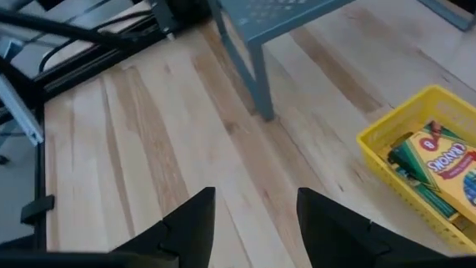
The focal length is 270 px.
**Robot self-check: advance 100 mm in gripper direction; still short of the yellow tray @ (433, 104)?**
yes

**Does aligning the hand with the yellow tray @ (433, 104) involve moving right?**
yes

